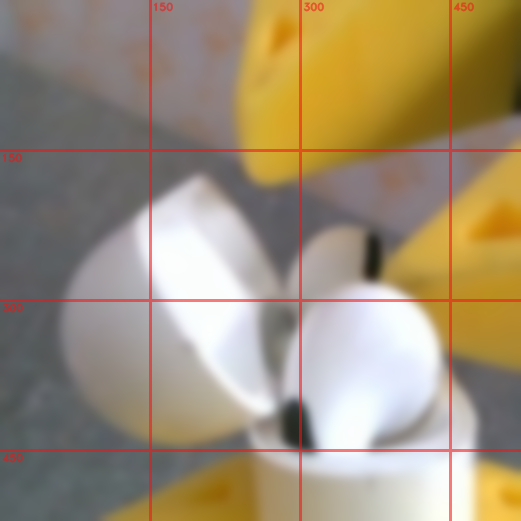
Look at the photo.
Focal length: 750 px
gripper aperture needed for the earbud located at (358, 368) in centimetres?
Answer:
~1.4 cm
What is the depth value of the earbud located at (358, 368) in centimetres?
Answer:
~6.7 cm
